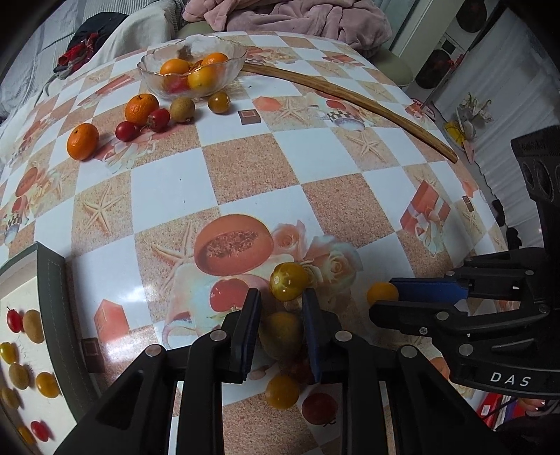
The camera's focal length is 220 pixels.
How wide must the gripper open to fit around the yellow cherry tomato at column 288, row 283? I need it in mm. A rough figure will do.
23 mm.

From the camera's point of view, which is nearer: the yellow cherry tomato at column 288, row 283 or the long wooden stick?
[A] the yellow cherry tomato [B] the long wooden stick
A

